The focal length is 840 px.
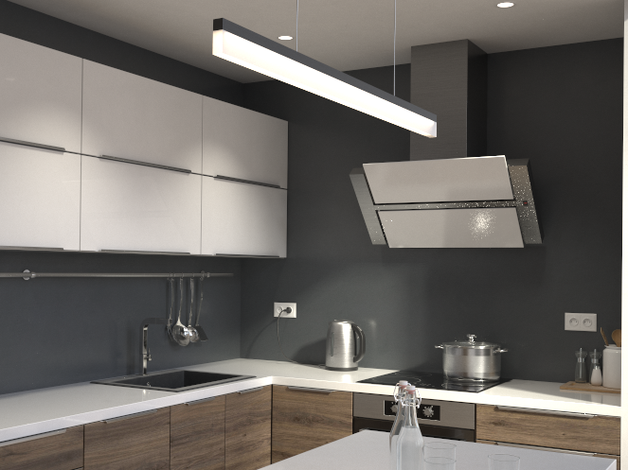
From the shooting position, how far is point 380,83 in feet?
15.2

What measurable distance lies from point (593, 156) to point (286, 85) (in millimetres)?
1792

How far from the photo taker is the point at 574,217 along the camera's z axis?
4088mm

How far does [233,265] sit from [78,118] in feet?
5.66

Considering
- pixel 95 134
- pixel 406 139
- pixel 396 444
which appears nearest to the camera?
pixel 396 444

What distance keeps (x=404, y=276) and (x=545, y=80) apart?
1220mm

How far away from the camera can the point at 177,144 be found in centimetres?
399

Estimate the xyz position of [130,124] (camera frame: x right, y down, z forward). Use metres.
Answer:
(-0.81, -0.49, 3.70)

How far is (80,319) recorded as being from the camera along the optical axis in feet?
12.7

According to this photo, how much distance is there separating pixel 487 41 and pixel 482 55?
0.16 m

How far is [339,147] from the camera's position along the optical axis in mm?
4726

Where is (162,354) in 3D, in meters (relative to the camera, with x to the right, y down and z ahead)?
(-0.79, 0.63, 4.36)

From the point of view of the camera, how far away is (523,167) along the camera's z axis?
385 centimetres

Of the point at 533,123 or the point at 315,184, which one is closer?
the point at 533,123

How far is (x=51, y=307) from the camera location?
146 inches

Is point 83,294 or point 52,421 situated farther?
point 83,294

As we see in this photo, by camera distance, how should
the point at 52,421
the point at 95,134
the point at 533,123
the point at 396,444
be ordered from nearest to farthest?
the point at 396,444 < the point at 52,421 < the point at 95,134 < the point at 533,123

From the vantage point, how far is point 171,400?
11.4ft

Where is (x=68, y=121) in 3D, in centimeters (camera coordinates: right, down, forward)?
(-99, -46, 338)

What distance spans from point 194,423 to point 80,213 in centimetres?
103

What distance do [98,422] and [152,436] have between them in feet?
1.08

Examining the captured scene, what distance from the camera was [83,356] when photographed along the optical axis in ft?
12.7

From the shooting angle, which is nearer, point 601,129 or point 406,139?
point 601,129
